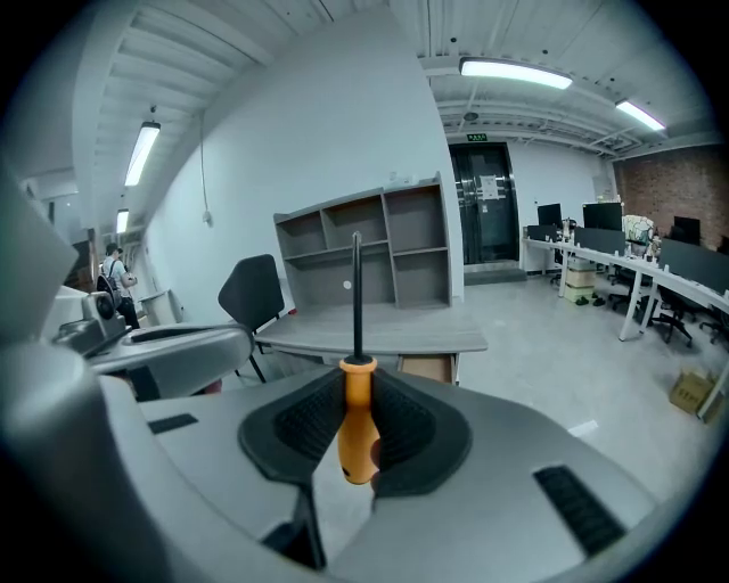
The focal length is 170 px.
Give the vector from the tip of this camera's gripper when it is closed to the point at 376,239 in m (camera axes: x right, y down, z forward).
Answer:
(0.076, -0.308, 0.787)

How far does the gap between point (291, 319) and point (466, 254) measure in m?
3.459

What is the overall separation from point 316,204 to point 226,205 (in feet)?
3.044

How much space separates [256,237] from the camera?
3.714ft

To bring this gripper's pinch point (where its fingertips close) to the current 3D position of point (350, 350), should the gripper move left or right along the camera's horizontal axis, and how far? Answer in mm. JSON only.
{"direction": "left", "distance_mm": 40}

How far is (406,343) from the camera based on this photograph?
576mm

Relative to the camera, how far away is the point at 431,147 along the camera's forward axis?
668 mm

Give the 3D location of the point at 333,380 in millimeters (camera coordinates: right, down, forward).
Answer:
(-18, 57, 97)

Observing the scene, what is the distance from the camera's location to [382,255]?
91.8cm

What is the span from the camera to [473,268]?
10.268 feet

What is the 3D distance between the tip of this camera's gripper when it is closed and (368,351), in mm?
501

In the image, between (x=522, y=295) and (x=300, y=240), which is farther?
(x=522, y=295)

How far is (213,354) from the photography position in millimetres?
74

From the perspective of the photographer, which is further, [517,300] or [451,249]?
[517,300]

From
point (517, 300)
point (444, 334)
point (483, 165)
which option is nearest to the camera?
point (444, 334)

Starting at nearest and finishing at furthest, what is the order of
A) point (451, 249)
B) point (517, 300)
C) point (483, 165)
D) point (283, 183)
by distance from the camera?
1. point (451, 249)
2. point (283, 183)
3. point (517, 300)
4. point (483, 165)

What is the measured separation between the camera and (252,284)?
86.0 cm

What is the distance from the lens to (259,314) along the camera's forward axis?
3.034 feet

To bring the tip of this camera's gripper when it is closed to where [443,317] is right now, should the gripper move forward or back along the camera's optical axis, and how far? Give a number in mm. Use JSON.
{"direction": "forward", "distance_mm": 588}

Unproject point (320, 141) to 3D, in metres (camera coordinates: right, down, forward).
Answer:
(-0.244, -0.835, 0.796)

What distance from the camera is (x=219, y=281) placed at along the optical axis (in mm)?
1454

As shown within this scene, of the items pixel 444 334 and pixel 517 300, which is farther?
pixel 517 300

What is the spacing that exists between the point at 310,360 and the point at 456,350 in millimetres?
905

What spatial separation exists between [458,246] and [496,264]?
3.068 metres

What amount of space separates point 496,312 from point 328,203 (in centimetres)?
227.8

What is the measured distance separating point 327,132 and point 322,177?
270mm

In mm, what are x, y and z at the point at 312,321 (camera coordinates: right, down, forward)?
(-268, 180, 882)
